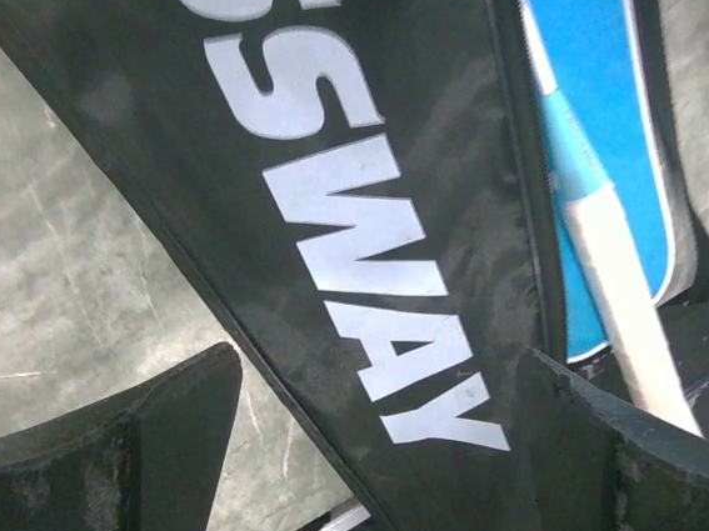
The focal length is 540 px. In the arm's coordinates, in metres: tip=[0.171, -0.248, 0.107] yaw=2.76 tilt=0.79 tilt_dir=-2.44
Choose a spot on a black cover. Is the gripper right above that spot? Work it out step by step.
Black cover: at (360, 94)
Spot straight below the gripper: (304, 301)
Offset right in the image ≈ 0.020 m
Offset up in the image ≈ 0.077 m
Image right, in the arm's axes = (cos(yaw), sin(yaw)) = (cos(2.76), sin(2.76)) = (-0.928, 0.372)
Image up, in the arm's axes = (-sin(yaw), cos(yaw)) = (-0.372, -0.928)
Move = offset right × image right + offset up × image up = 0.020 × (-0.928, 0.372) + 0.077 × (-0.372, -0.928) = (-0.047, -0.064) m
Goal = tip + move = (0.171, -0.248) + (-0.047, -0.064) = (0.124, -0.312) m
Length of the move = √((-0.047)² + (-0.064)²) = 0.079 m
Lined up (within 0.02 m)? 0.079 ≥ 0.02, so no
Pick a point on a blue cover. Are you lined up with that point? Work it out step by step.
Blue cover: at (584, 16)
Spot straight below the gripper: (304, 301)
Offset right in the image ≈ 0.131 m
Offset up in the image ≈ 0.119 m
Image right, in the arm's axes = (cos(yaw), sin(yaw)) = (cos(2.76), sin(2.76)) = (-0.928, 0.372)
Image up, in the arm's axes = (-sin(yaw), cos(yaw)) = (-0.372, -0.928)
Move = offset right × image right + offset up × image up = 0.131 × (-0.928, 0.372) + 0.119 × (-0.372, -0.928) = (-0.166, -0.062) m
Goal = tip + move = (0.171, -0.248) + (-0.166, -0.062) = (0.005, -0.310) m
Length of the move = √((-0.166)² + (-0.062)²) = 0.177 m
Lined up (within 0.02 m)? 0.177 ≥ 0.02, so no
